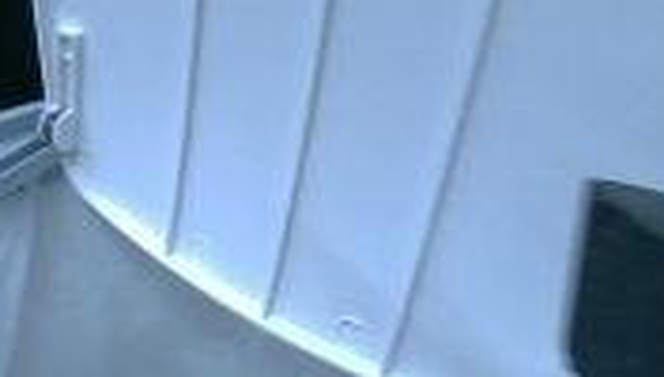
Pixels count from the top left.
<question>How distant is the surface at x=345, y=175 from the surface at x=232, y=35 in cm? Answer in a sentence.</question>
<answer>A straight line from the surface at x=232, y=35 to the surface at x=345, y=175 would be 4.0cm long.</answer>
<question>What's the camera depth reading for the surface at x=454, y=216 in cm? Answer in a sentence.</question>
<answer>The estimated depth of the surface at x=454, y=216 from the camera is 17.0cm.</answer>
<question>Tell me if the surface at x=232, y=35 is farther away than the surface at x=552, y=92.</question>
<answer>Yep</answer>
<question>What's the length of the vector from the surface at x=552, y=92 to the surface at x=284, y=239 in cm? Answer in a sentence.</question>
<answer>Taking depth into account, the surface at x=552, y=92 and the surface at x=284, y=239 are 7.2cm apart.</answer>
<question>What's the depth of the surface at x=284, y=239 in this frame in cm? Answer in a sentence.</question>
<answer>The camera is separated from the surface at x=284, y=239 by 19.5cm.</answer>
<question>How far away from the viewer does the surface at x=209, y=216 sit in cm? Answer in a sentence.</question>
<answer>From the lens, the surface at x=209, y=216 is about 20.5cm away.</answer>
<question>What's the range from the camera to the surface at x=198, y=209 in cm? Answer in a sentence.</question>
<answer>In this image, the depth of the surface at x=198, y=209 is roughly 20.6cm.</answer>
